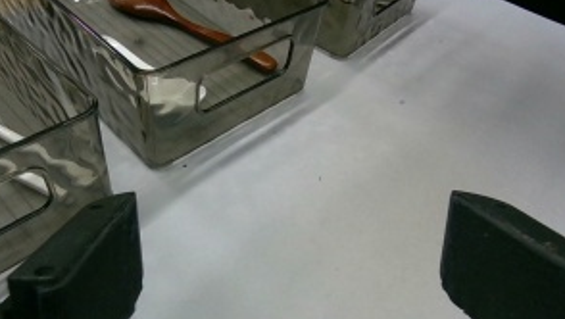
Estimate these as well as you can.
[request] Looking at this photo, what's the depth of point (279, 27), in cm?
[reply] The depth is 26.9 cm.
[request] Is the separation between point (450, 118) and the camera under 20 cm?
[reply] no
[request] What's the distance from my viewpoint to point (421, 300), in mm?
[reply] Close to 235 mm.
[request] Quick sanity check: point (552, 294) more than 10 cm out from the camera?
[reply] no
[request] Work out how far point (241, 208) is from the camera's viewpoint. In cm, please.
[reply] I'd say 25.9 cm.
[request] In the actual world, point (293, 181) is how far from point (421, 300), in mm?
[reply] Around 107 mm, point to point.
